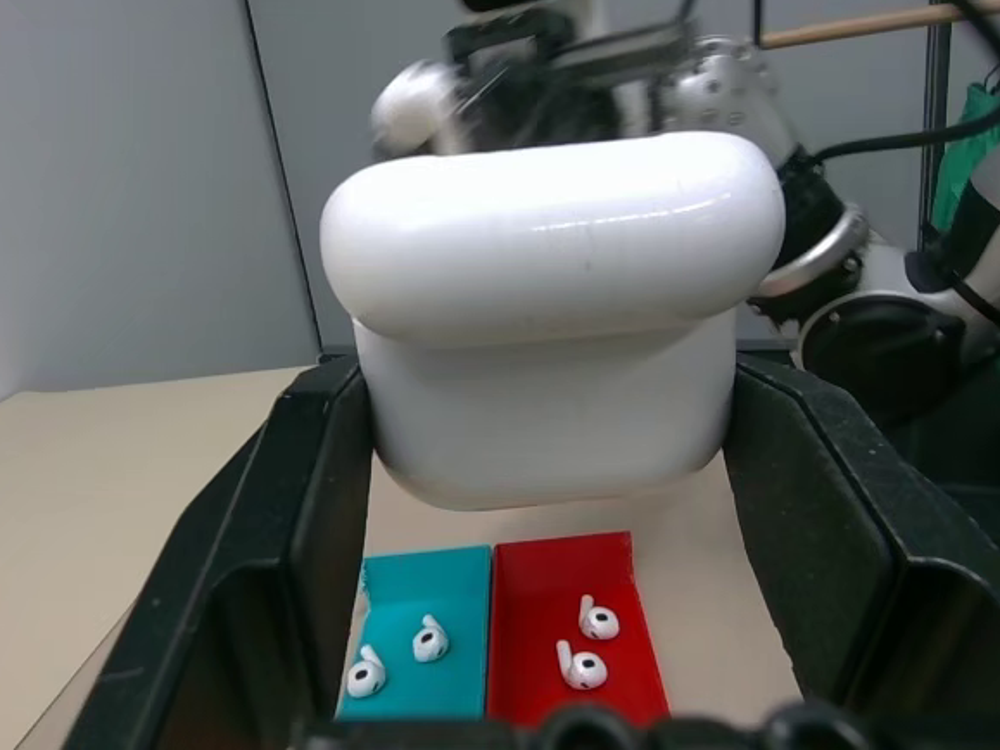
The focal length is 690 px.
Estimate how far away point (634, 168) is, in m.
0.07
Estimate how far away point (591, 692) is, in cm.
29.5
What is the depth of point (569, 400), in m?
0.09
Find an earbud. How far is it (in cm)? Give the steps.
Location: (582, 671)
Edge pixels: (559, 659), (605, 681)
Size in pixels = √((605 - 559)² + (681 - 659)²) = 51 px
Physical size ≈ 2.3 cm
Distance = focal length × physical size / size in pixels = 690 × 2.3 / 51 = 31.1 cm
